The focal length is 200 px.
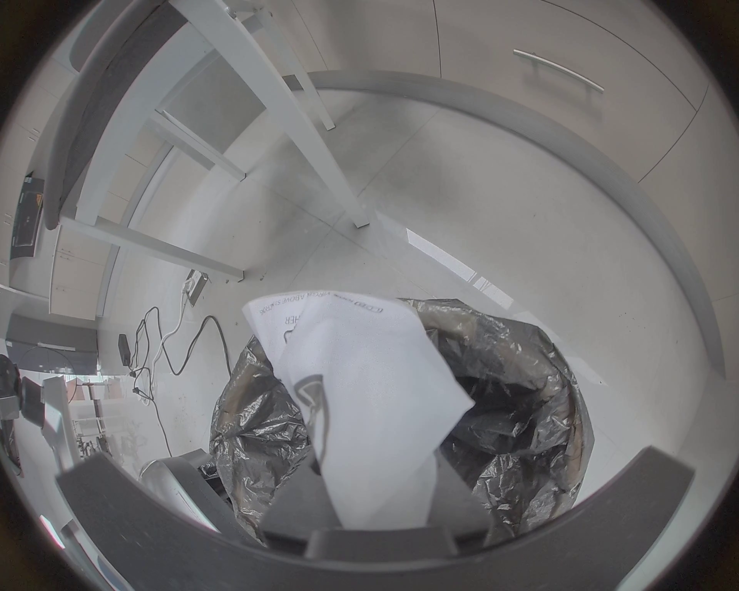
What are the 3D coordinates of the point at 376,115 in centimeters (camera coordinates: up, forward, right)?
(50.6, 44.4, 1.9)

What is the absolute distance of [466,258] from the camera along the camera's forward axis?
0.32m

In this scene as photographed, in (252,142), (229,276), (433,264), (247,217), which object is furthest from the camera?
(252,142)

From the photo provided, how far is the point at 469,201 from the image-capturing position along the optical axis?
13.30 inches

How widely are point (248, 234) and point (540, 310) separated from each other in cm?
67.3

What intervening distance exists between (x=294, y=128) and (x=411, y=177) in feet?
0.92

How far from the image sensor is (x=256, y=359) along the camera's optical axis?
2.85 inches

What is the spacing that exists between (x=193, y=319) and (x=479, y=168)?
855 mm

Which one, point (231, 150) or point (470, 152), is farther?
point (231, 150)

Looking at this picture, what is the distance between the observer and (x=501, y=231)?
1.029 ft

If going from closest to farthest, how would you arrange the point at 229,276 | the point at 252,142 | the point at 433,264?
the point at 433,264 → the point at 229,276 → the point at 252,142

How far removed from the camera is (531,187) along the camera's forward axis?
0.31m

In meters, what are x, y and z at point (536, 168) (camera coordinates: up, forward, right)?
(0.278, 0.309, 0.365)

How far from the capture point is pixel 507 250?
0.31 metres

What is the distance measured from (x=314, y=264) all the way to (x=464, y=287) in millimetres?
288

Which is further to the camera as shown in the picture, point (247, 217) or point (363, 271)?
point (247, 217)

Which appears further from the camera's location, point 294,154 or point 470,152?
point 294,154

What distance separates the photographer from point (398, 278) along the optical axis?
348 mm

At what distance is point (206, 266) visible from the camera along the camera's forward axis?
0.35m

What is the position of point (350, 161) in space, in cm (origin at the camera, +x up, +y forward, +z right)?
(32.6, 42.9, -4.6)

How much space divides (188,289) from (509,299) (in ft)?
2.81

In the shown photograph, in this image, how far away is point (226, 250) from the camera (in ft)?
1.60

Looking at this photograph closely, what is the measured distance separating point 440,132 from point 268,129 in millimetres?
643
